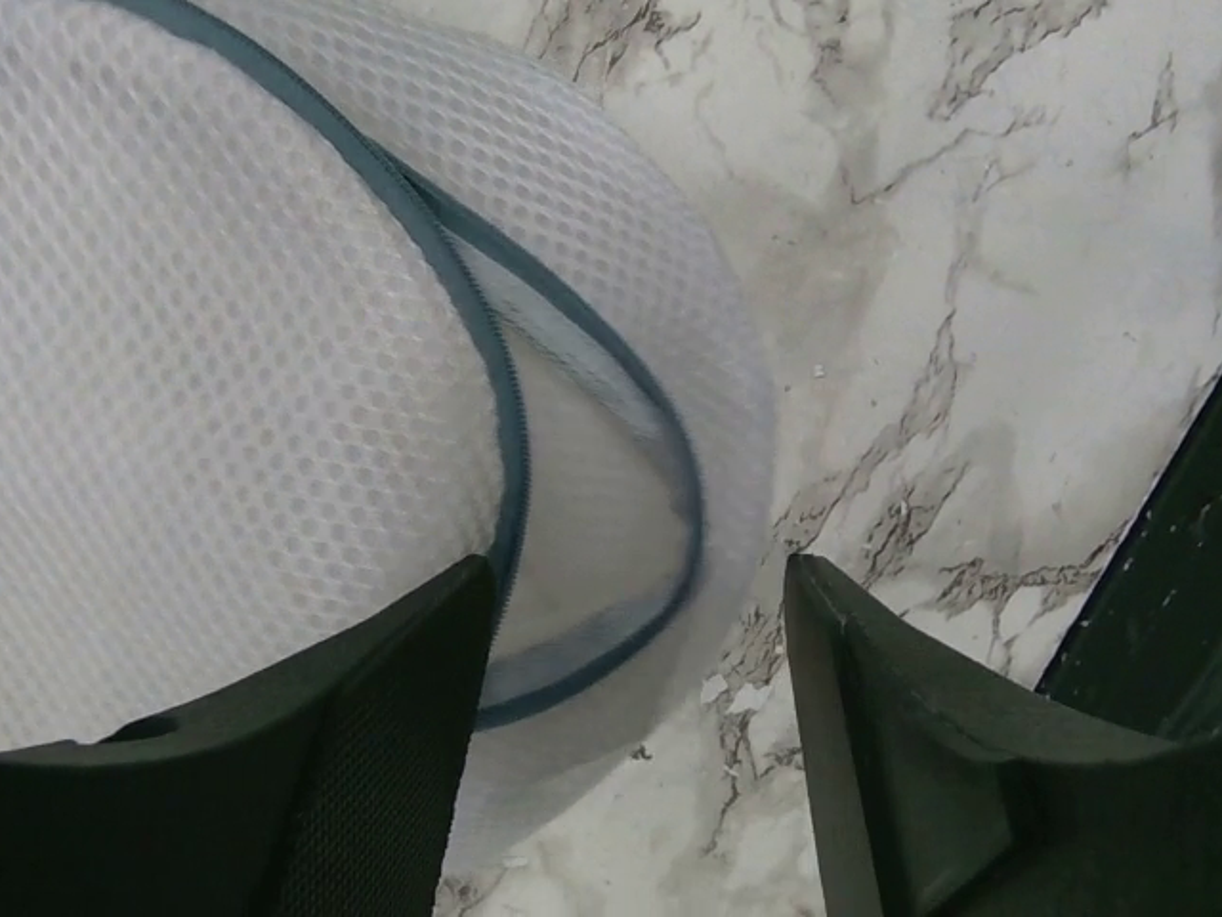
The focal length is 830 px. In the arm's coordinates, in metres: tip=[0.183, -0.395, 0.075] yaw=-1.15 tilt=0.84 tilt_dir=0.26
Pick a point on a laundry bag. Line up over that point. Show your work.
Laundry bag: at (314, 339)
Where the gripper would land: (606, 536)
Offset right in the image: about -0.061 m
Offset up in the image: about 0.044 m
Image right, in the arm's axes = (cos(yaw), sin(yaw)) = (cos(-1.15), sin(-1.15)) = (0.408, -0.913)
Image up, in the arm's axes = (-sin(yaw), cos(yaw)) = (0.913, 0.408)
Move = offset right * image right + offset up * image up = -0.061 * (0.408, -0.913) + 0.044 * (0.913, 0.408) = (0.015, 0.074) m
New position = tip + move = (0.183, -0.395) + (0.015, 0.074) = (0.198, -0.321) m
Length of the move = sqrt(0.015^2 + 0.074^2) = 0.076 m
Lined up before moving (within 0.02 m)? 0.076 >= 0.02, so no
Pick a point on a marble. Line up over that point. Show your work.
Marble: at (1005, 182)
Where the gripper would land: (606, 536)
Offset right in the image: about 0.109 m
Offset up in the image: about 0.092 m
Image right, in the arm's axes = (cos(yaw), sin(yaw)) = (cos(-1.15), sin(-1.15)) = (0.408, -0.913)
Image up, in the arm's axes = (-sin(yaw), cos(yaw)) = (0.913, 0.408)
Move = offset right * image right + offset up * image up = 0.109 * (0.408, -0.913) + 0.092 * (0.913, 0.408) = (0.128, -0.062) m
New position = tip + move = (0.183, -0.395) + (0.128, -0.062) = (0.311, -0.457) m
Length of the move = sqrt(0.128^2 + (-0.062)^2) = 0.142 m
Lined up before moving (within 0.02 m)? 0.142 >= 0.02, so no
